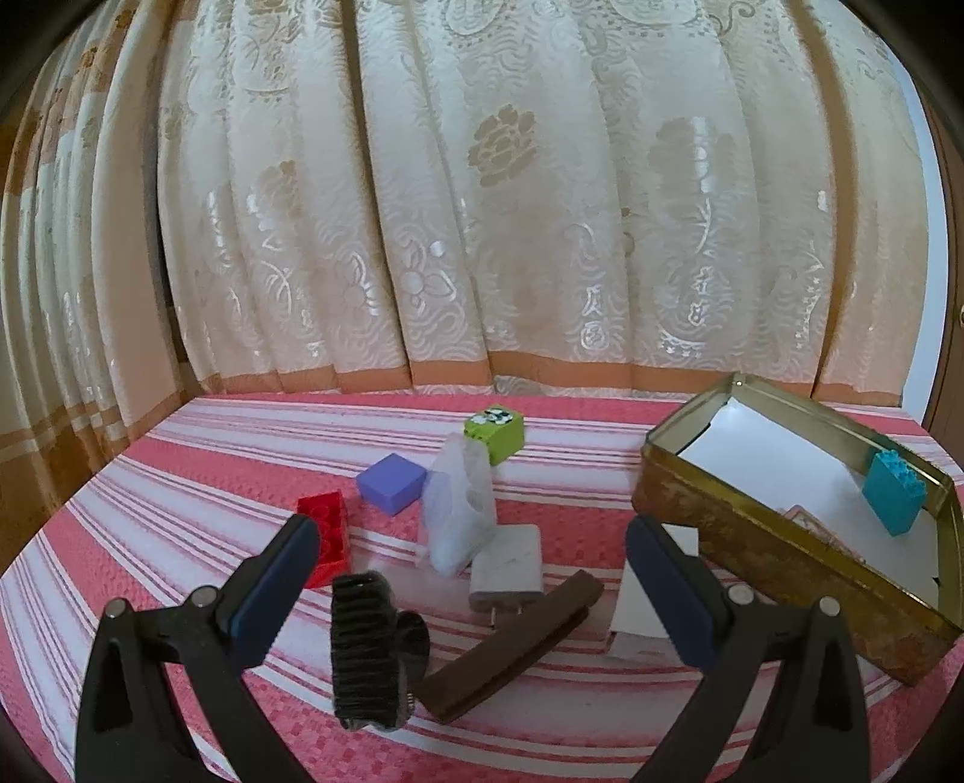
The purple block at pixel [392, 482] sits 25.1 cm from the camera.
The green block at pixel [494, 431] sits 28.2 cm from the camera.
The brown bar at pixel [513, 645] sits 13.2 cm from the camera.
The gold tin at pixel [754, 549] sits 14.9 cm from the camera.
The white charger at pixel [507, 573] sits 17.4 cm from the camera.
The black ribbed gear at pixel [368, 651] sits 11.7 cm from the camera.
